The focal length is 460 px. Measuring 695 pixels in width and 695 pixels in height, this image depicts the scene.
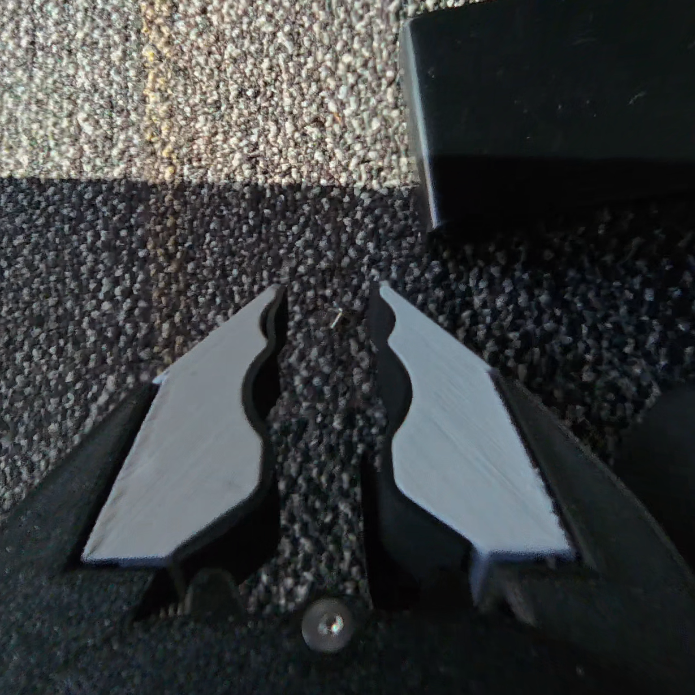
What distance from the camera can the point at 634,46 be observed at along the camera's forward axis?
0.135m

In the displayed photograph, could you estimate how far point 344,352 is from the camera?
16.1 centimetres

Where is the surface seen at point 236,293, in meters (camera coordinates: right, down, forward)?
(-0.042, -0.021, 0.169)

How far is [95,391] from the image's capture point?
17.2cm

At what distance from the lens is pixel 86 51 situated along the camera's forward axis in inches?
7.52

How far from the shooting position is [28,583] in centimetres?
5.9

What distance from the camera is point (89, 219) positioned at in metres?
0.181

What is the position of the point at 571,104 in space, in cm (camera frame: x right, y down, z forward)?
(6.6, -7.2, 13.4)

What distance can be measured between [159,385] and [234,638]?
54 mm

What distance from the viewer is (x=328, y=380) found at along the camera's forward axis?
0.528ft

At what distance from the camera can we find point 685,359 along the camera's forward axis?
145 millimetres

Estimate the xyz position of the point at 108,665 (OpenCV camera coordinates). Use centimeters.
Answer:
(-2.5, 3.3, 4.8)

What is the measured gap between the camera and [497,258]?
6.16 inches
